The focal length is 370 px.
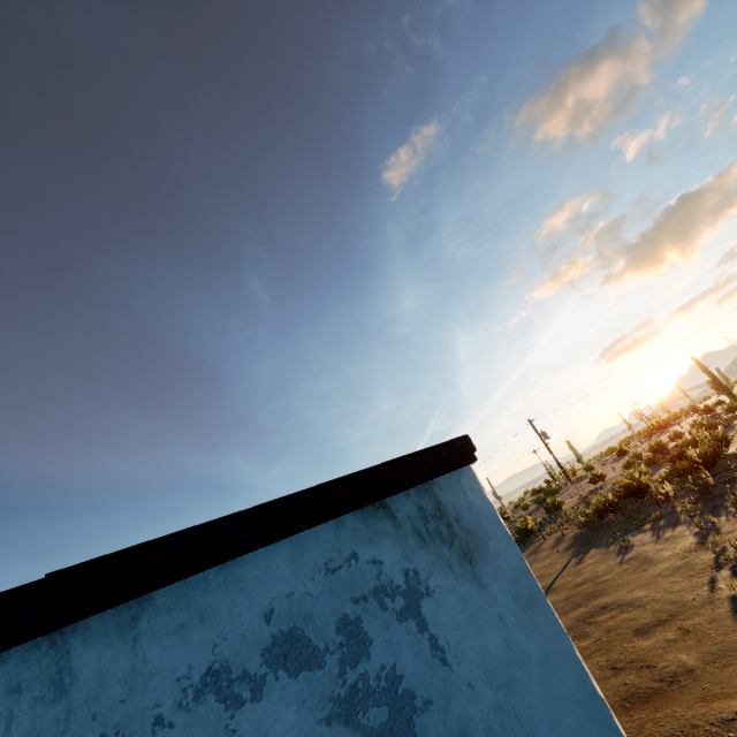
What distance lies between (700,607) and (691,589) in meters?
1.48

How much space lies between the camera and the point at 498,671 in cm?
253

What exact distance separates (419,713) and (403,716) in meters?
0.11

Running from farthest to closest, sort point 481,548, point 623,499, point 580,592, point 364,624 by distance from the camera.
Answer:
point 623,499 > point 580,592 > point 481,548 > point 364,624

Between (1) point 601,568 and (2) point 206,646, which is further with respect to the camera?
(1) point 601,568

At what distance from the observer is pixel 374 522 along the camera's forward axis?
2.84m

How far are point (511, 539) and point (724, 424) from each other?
170ft

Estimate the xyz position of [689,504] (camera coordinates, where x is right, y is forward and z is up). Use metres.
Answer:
(16.94, 19.47, -7.21)

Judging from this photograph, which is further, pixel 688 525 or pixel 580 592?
pixel 688 525

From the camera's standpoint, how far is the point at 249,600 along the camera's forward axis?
2.29 metres

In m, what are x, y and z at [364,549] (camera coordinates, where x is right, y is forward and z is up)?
(-0.03, 2.70, -1.33)

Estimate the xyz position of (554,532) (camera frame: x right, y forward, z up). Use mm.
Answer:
(15314, 30344, -13512)

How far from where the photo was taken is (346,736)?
2076 millimetres

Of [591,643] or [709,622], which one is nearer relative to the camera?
[709,622]

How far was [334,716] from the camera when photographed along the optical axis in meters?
2.11

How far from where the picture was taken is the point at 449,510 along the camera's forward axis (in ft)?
10.2

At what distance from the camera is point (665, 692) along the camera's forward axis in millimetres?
7438

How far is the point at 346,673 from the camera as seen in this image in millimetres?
2242

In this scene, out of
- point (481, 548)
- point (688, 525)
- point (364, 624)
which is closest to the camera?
point (364, 624)

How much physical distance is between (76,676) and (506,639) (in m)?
2.63

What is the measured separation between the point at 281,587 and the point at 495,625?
160 centimetres

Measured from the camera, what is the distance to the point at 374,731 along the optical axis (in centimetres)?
213

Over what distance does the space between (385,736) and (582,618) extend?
1427 centimetres
